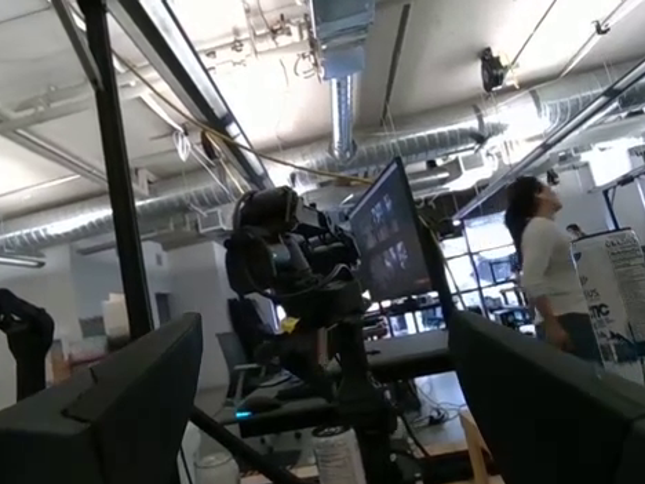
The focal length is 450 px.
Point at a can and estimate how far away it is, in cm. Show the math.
Pixel: (336, 447)
Edges: (317, 466), (360, 458)
Apparent size = sqrt((360 - 317)^2 + (466 - 458)^2) = 44 px
Real size: about 5.1 cm
Distance from the camera = focal length * real size / apparent size = 450 * 5.1 / 44 = 52.2 cm
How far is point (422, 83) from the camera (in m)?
4.122
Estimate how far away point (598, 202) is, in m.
5.269
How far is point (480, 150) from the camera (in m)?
4.980
